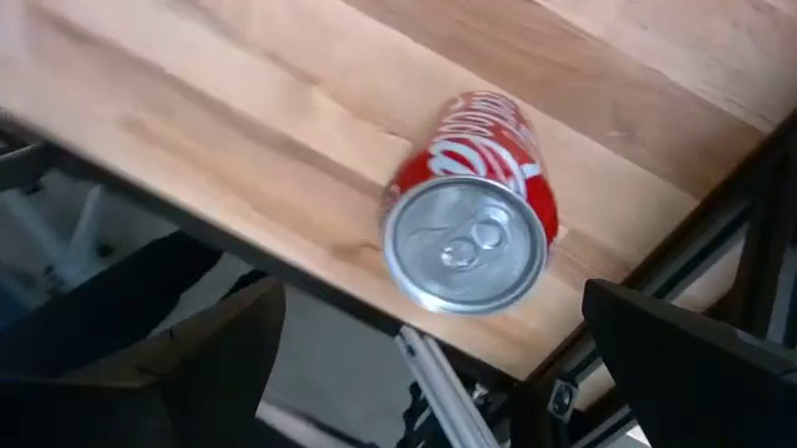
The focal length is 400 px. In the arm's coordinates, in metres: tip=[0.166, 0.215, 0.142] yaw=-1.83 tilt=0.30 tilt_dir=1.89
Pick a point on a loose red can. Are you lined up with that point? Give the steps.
Loose red can: at (471, 237)
Spot straight below the gripper: (457, 248)
Offset right in the picture ≈ 0.004 m
Offset up in the picture ≈ 0.004 m
Picture right, in the arm's axes = (cos(yaw), sin(yaw)) = (cos(-1.83), sin(-1.83)) = (-0.256, -0.967)
Picture up, in the arm's axes = (-sin(yaw), cos(yaw)) = (0.967, -0.256)
Move = offset right × picture right + offset up × picture up = 0.004 × (-0.256, -0.967) + 0.004 × (0.967, -0.256) = (0.003, -0.005) m
New position = tip + move = (0.166, 0.215) + (0.003, -0.005) = (0.169, 0.210) m
Distance to move = √(0.003² + (-0.005)²) = 0.006 m
Lined up (within 0.02 m)? 0.006 < 0.02, so yes
